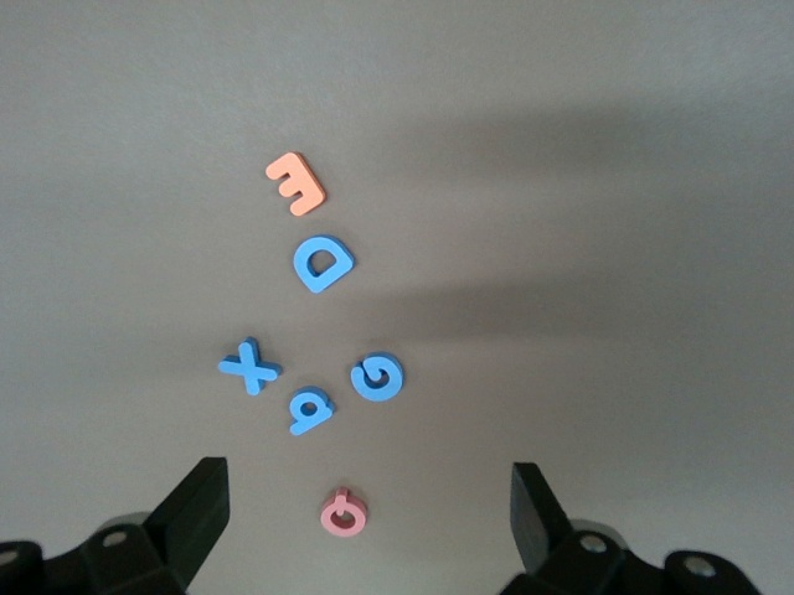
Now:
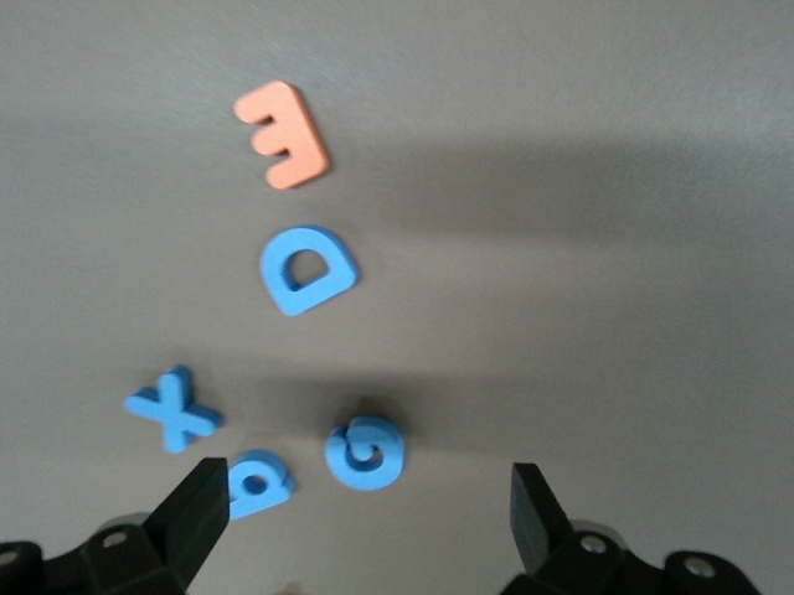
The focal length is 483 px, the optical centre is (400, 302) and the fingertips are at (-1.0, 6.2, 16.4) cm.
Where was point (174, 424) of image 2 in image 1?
[251, 376]
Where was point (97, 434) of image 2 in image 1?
[201, 391]
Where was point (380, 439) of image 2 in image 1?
[385, 364]
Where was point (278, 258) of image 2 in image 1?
[303, 258]
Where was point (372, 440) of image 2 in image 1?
[380, 366]
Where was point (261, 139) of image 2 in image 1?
[283, 187]
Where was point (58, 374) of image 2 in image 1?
[173, 355]
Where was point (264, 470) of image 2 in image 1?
[313, 398]
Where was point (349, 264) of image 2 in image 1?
[348, 255]
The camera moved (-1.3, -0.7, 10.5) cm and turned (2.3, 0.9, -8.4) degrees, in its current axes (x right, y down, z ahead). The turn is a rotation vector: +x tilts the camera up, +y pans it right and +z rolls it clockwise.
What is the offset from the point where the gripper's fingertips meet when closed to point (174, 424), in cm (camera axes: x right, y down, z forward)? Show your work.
Same point in image 1: (251, 376)
Lens distortion: small
With the camera's turn undone = (251, 376) rotated by (-2.3, -0.9, 8.4) degrees = (231, 373)
Parallax in x = 231 - 174 = 57 px
Pixels from centre = 231 - 400 = -169 px
Depth = (focal length * move right - pixels from centre * move ahead) / parallax = (483 * (-1.3) - (-169) * 10.5) / 57 = (-627.9 - (-1774.5)) / 57 = 1146.6 / 57 = 20.1 cm
Right of the camera: about -9.5 cm
Down from the camera: about 5.1 cm
From the fingertips = (right, down, depth) - fingertips = (-9.5, 5.1, 20.1) - (-1.0, 6.2, 16.4) = (-8.5, -1.1, 3.7) cm
Would closing now pinch that exact spot? no
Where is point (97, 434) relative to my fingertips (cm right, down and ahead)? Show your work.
Same point in image 1: (201, 391)
Lens distortion: small
With the camera's turn undone = (201, 391) rotated by (-2.3, -0.9, 8.4) degrees = (178, 381)
Parallax in x = 178 - 97 = 81 px
Pixels from centre = 178 - 400 = -222 px
Depth = (focal length * move right - pixels from centre * move ahead) / parallax = (483 * (-1.3) - (-222) * 10.5) / 81 = (-627.9 - (-2331)) / 81 = 1703.1 / 81 = 21.0 cm
Right of the camera: about -13.4 cm
Down from the camera: about 5.8 cm
From the fingertips = (right, down, depth) - fingertips = (-13.4, 5.8, 21.0) - (-1.0, 6.2, 16.4) = (-12.4, -0.4, 4.6) cm
Would closing now pinch that exact spot? no
